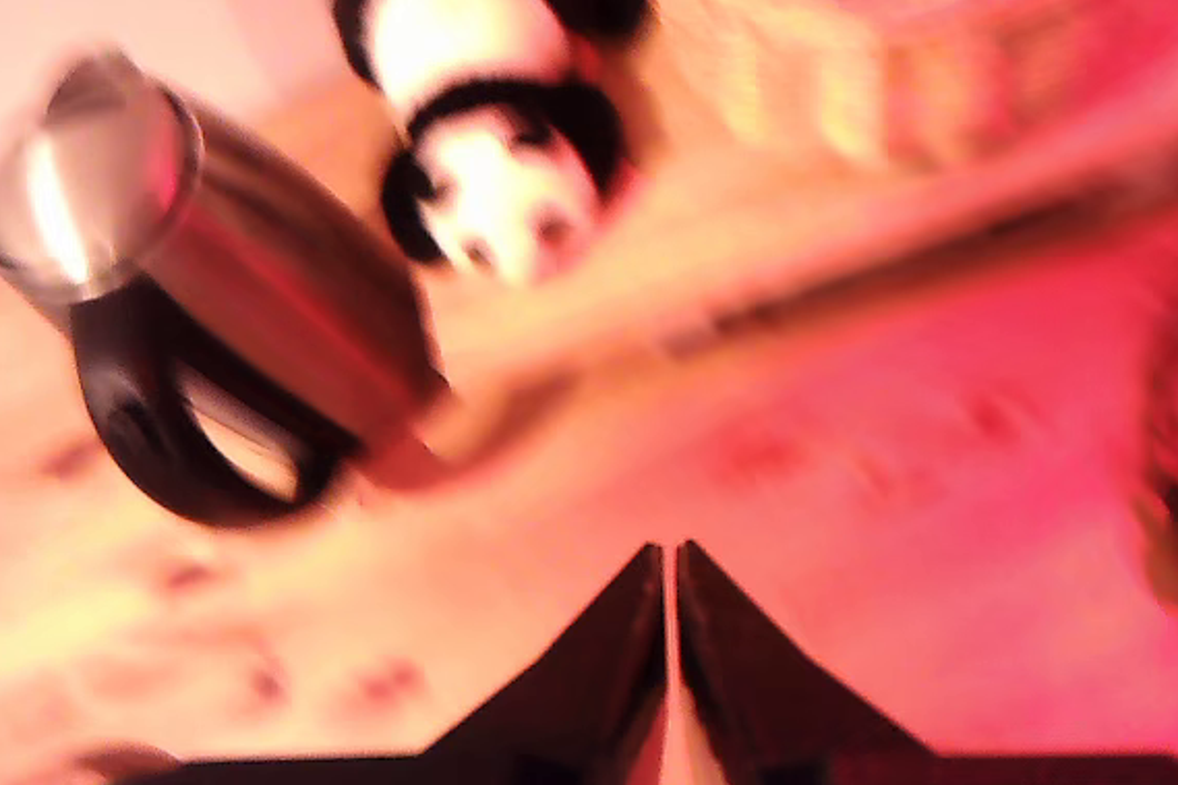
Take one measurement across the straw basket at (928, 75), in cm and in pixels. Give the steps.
Actual size ≈ 15.9 cm
Opposite edges: (659, 21), (1083, 10)
Size in pixels = √((1083 - 659)² + (21 - 10)²) = 424 px
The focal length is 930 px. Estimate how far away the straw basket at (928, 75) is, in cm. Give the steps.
Distance from the camera = focal length · actual size / size in pixels = 930 · 15.9 / 424 = 34.9 cm
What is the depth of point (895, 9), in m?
0.31
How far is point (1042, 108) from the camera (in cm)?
37.7
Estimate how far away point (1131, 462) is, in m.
0.48
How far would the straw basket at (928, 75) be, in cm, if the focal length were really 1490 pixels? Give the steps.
Distance from the camera = focal length · actual size / size in pixels = 1490 · 15.9 / 424 = 55.9 cm
